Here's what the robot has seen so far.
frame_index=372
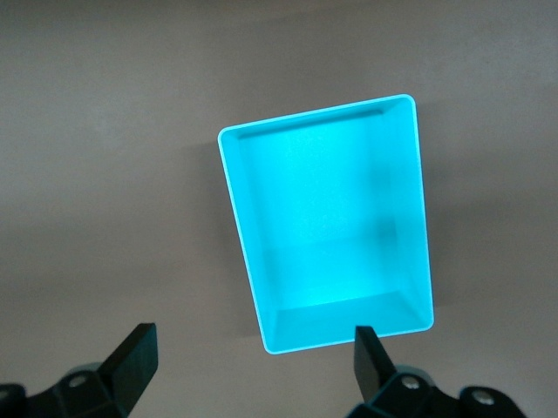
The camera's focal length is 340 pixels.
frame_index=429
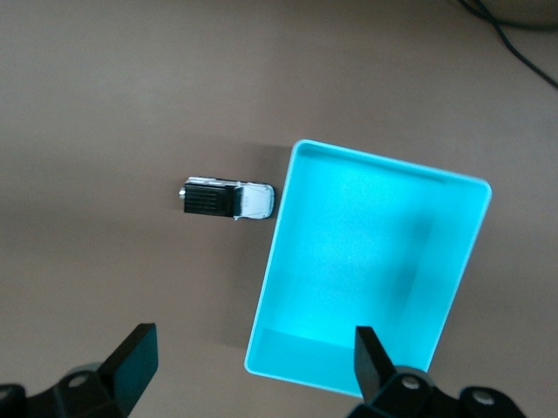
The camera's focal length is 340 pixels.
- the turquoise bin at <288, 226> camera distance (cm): 43.8
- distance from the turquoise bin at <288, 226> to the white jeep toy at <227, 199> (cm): 9.2
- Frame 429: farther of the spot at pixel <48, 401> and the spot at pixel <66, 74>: spot at pixel <66, 74>
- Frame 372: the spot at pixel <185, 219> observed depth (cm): 46.9
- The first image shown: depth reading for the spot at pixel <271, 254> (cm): 47.8
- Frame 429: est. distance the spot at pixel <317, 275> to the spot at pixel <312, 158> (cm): 15.7
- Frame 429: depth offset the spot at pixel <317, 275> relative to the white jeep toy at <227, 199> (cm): 6.6
